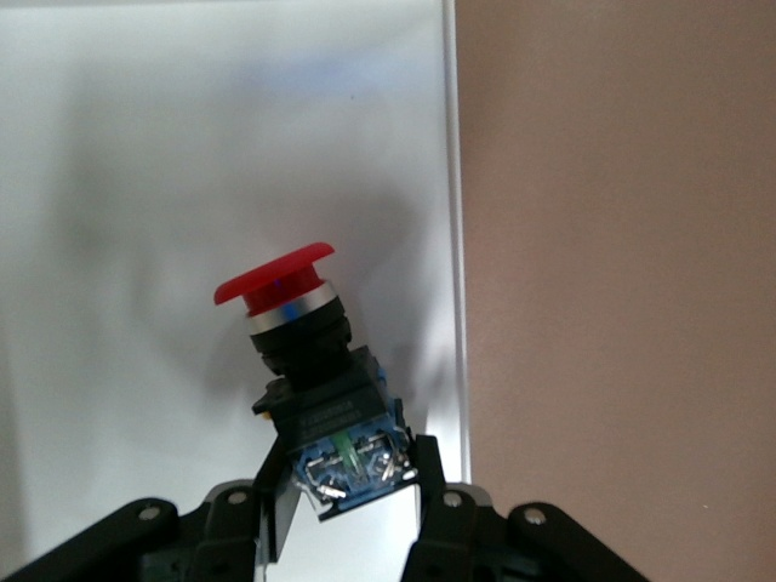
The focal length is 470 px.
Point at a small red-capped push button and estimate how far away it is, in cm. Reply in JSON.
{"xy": [286, 278], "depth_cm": 13.9}
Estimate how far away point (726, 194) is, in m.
0.310
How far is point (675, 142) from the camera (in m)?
0.308
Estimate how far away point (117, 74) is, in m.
0.164
